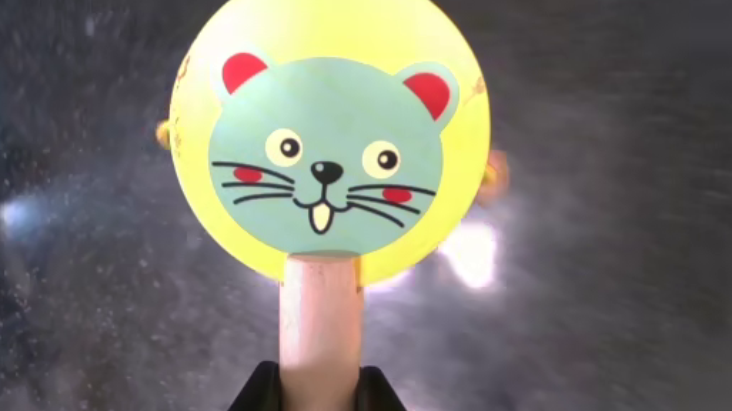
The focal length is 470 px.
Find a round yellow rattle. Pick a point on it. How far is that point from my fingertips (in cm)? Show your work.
Where the fingertips would meet: at (322, 372), depth ~ 9.9 cm
Round yellow rattle: at (326, 129), depth ~ 7.8 cm
Forward = object depth - fingertip depth = 7.8 - 9.9 = -2.1 cm
Right of the fingertips ~ 0.0 cm
Down from the fingertips ~ -4.7 cm
Straight-line distance = sqrt(forward**2 + right**2 + down**2) = sqrt((-2.1)**2 + 0.0**2 + (-4.7)**2) = 5.1 cm
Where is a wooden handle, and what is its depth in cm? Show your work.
Location: (321, 301)
Edge pixels: (280, 368), (358, 368)
Apparent size = 358 - 280 = 78 px
True size ~ 1.4 cm
Depth = focal length * true size / apparent size = 470 * 1.4 / 78 = 8.4 cm
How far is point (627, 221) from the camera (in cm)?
21.0
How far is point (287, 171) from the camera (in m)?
0.080
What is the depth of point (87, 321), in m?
0.247
